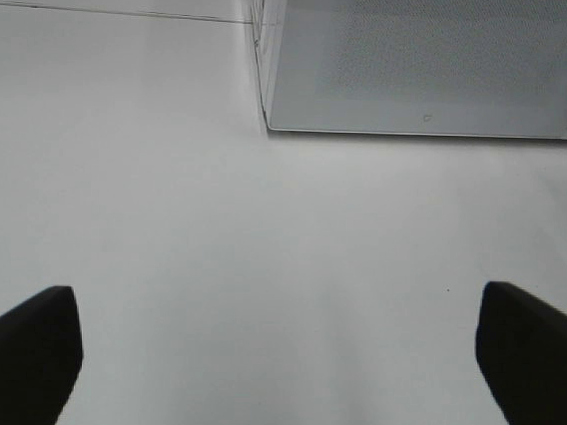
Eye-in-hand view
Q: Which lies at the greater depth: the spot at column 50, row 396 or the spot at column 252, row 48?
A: spot at column 252, row 48
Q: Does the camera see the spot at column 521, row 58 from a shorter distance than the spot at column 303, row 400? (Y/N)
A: N
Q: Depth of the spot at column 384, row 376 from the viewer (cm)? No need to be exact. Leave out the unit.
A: 38
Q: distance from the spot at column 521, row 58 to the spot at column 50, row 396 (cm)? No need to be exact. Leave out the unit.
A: 51
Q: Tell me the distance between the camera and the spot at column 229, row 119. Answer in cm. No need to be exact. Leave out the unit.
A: 55
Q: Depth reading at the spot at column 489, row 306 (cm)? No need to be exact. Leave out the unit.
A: 12
